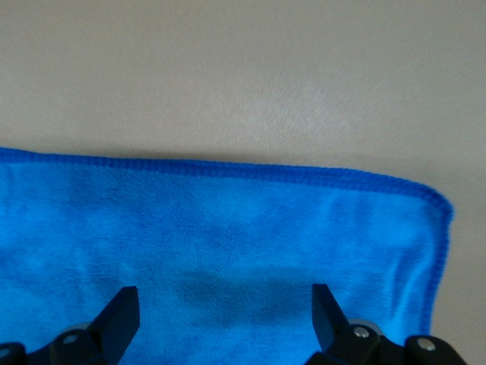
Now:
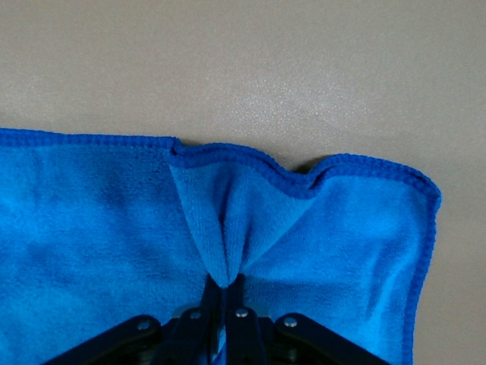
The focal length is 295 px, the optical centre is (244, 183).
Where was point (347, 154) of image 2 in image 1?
[332, 168]
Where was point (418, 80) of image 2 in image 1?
[393, 104]
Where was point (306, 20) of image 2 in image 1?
[296, 52]
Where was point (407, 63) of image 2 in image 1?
[383, 89]
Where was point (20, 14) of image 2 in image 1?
[49, 46]
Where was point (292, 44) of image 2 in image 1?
[284, 72]
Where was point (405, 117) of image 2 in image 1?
[382, 136]
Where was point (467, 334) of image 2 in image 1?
[440, 329]
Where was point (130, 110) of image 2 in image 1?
[141, 128]
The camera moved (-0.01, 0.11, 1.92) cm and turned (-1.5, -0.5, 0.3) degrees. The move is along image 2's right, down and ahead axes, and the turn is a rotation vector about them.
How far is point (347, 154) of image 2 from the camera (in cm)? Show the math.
Same point in image 1: (332, 168)
Lens distortion: small
Corrected for the turn = (332, 168) rotated by (1.5, 0.5, -0.3) degrees = (335, 160)
Shift in x = 335 - 347 = -12 px
Pixels from centre = 335 - 244 = 91 px
Depth = (focal length * move right - pixels from centre * move ahead) / shift = (295 * (-0.01) - 91 * 1.92) / (-12) = (-2.95 - 174.72) / (-12) = -177.67 / (-12) = 14.8 cm
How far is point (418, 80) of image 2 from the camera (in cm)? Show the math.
Same point in image 1: (393, 104)
Lens distortion: small
Corrected for the turn = (393, 104) rotated by (1.5, 0.5, -0.3) degrees = (397, 94)
Shift in x = 397 - 418 = -21 px
Pixels from centre = 397 - 244 = 153 px
Depth = (focal length * move right - pixels from centre * move ahead) / shift = (295 * (-0.01) - 153 * 1.92) / (-21) = (-2.95 - 293.76) / (-21) = -296.71 / (-21) = 14.1 cm
